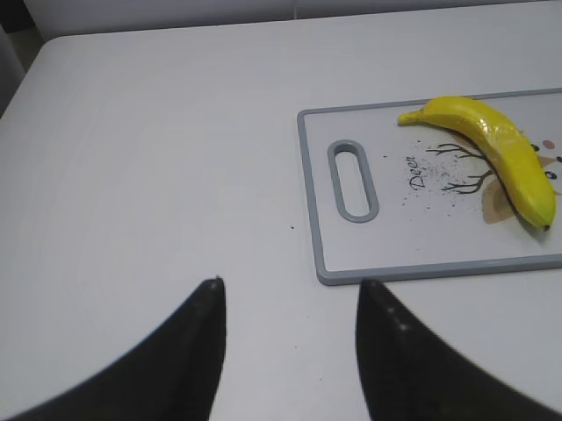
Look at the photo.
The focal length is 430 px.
(1) Robot, how far forward along the tool axis is the banana from your fingertips?
Solution: 0.307 meters
(2) Robot, how far forward along the tool axis is the cutting board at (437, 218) from your fingertips?
Solution: 0.271 meters
(3) Is the banana located at the right of the gripper, in this picture? (yes/no)
Solution: yes
(4) How much left-right adjustment before the fingers are lined up with the cutting board?
Solution: right by 0.140 meters
